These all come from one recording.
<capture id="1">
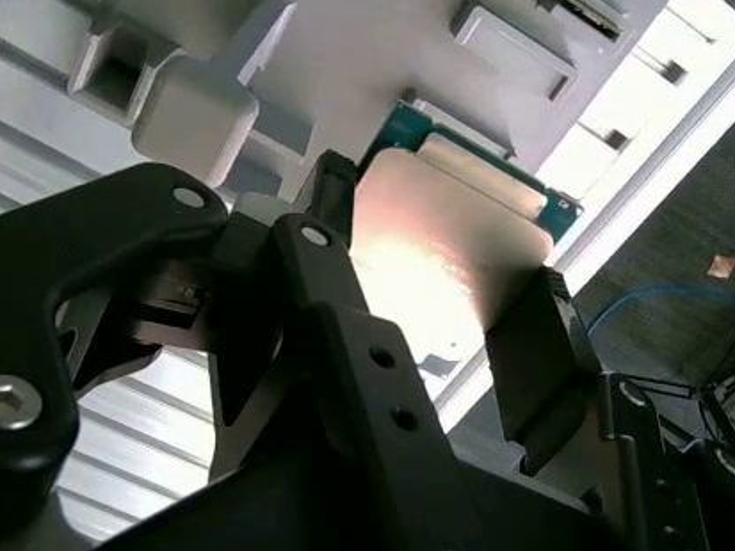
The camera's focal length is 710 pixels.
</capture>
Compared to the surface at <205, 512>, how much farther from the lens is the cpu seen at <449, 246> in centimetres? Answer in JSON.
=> {"estimate_cm": 8.8}
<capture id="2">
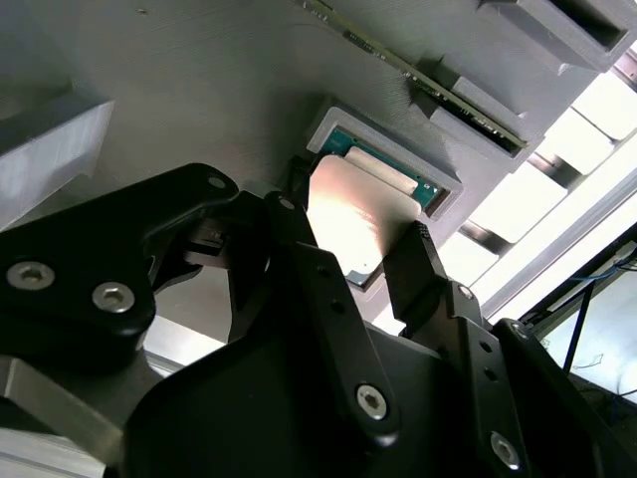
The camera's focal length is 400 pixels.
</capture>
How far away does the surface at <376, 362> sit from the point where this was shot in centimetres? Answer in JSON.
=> {"estimate_cm": 7.2}
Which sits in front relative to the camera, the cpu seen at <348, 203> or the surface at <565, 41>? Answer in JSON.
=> {"estimate": "surface at <565, 41>"}
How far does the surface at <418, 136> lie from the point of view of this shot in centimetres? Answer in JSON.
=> {"estimate_cm": 14.5}
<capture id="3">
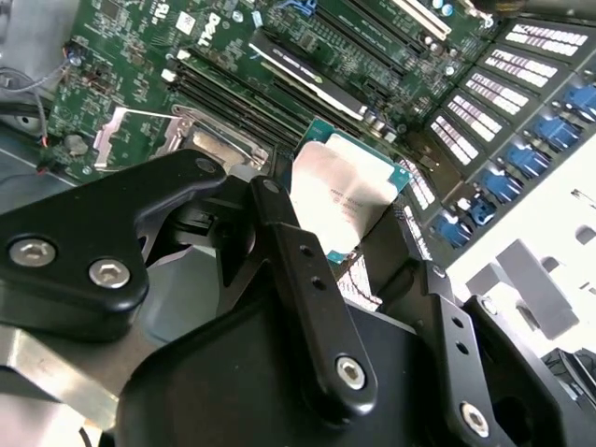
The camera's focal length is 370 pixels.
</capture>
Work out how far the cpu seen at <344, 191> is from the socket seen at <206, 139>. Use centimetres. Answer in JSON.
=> {"estimate_cm": 22.3}
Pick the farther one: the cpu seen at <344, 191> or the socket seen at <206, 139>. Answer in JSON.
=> {"estimate": "socket"}
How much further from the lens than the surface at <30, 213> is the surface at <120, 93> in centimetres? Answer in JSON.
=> {"estimate_cm": 24.8}
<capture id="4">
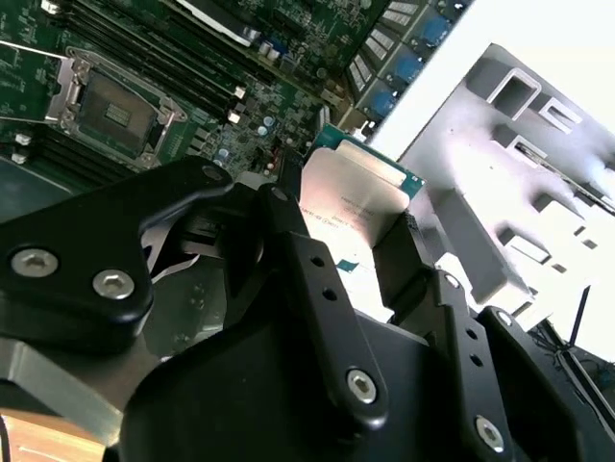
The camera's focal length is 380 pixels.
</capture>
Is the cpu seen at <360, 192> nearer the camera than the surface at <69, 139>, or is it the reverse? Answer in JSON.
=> {"estimate": "cpu seen at <360, 192>"}
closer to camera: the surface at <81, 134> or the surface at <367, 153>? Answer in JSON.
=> {"estimate": "surface at <367, 153>"}
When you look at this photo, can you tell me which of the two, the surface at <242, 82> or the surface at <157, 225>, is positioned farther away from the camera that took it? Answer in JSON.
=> {"estimate": "surface at <242, 82>"}
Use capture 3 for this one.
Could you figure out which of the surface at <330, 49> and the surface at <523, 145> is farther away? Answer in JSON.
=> {"estimate": "surface at <330, 49>"}
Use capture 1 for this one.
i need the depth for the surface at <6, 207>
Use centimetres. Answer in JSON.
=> {"estimate_cm": 37.7}
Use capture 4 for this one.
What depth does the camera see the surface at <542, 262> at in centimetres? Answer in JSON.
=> {"estimate_cm": 40.3}
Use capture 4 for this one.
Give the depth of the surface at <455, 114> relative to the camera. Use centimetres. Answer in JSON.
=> {"estimate_cm": 33.3}
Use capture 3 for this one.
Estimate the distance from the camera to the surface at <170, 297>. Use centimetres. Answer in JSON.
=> {"estimate_cm": 32.8}
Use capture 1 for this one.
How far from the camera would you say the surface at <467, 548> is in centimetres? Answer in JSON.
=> {"estimate_cm": 6.8}
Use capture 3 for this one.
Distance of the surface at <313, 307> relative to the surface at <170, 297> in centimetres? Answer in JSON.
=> {"estimate_cm": 28.3}
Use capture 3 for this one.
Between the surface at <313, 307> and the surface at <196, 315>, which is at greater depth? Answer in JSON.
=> {"estimate": "surface at <196, 315>"}
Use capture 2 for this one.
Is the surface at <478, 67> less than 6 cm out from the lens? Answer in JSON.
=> {"estimate": false}
